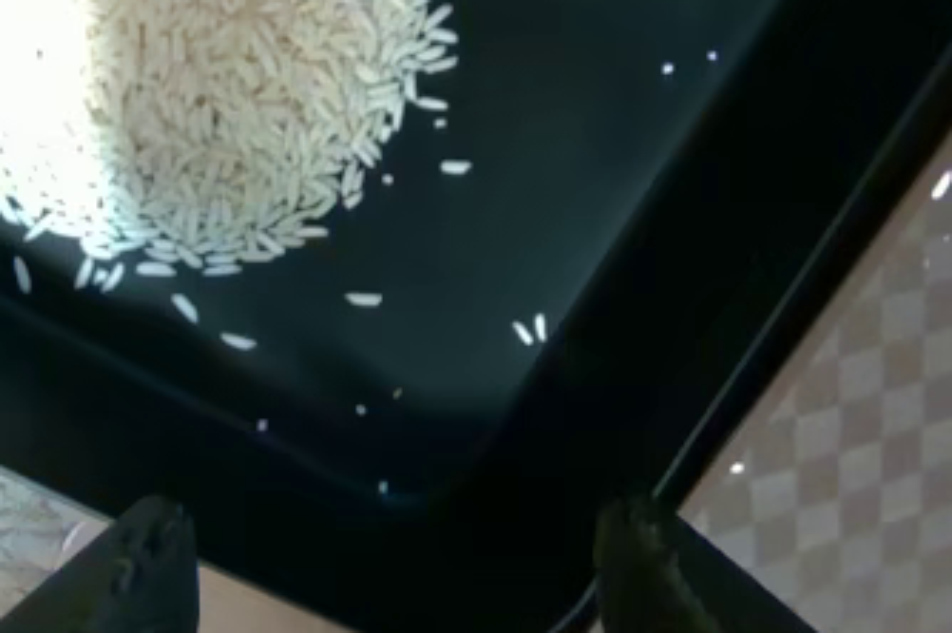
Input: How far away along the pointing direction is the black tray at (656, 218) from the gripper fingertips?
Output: 4.2 inches
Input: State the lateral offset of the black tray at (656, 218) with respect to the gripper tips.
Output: Right 2.3 inches
